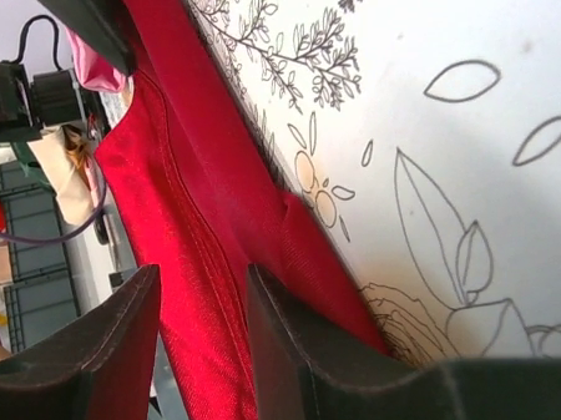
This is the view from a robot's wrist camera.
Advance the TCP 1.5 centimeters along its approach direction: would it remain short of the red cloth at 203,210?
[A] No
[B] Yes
B

